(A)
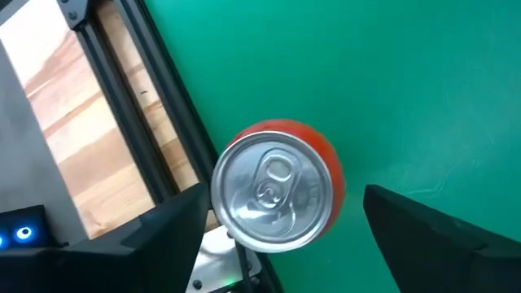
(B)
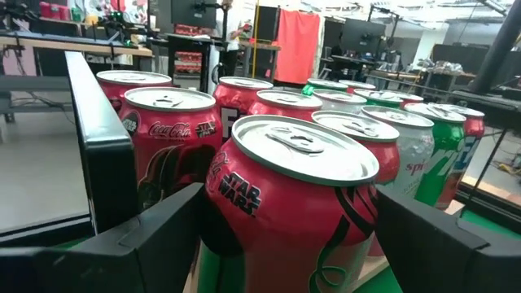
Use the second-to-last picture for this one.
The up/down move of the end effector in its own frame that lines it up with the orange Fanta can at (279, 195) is 0.3cm down.
